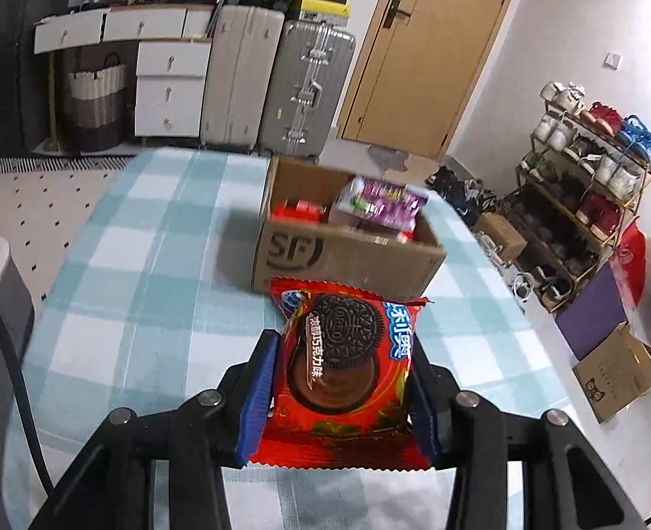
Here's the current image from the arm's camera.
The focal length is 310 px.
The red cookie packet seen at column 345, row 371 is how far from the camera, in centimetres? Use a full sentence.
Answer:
Seen from the camera, the red cookie packet seen at column 345, row 371 lies at a depth of 8.9 cm.
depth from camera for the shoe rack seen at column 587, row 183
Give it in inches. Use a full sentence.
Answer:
Measured from the camera, the shoe rack seen at column 587, row 183 is 49.6 in away.
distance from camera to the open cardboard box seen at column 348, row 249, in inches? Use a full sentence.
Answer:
In this image, the depth of the open cardboard box seen at column 348, row 249 is roughly 14.3 in.
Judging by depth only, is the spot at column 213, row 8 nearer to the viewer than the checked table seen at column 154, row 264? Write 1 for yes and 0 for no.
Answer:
0
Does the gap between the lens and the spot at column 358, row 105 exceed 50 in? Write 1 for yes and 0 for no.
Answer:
1
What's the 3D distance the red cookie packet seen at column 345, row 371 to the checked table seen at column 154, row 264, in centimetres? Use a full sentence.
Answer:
The red cookie packet seen at column 345, row 371 and the checked table seen at column 154, row 264 sit about 38.7 cm from each other.
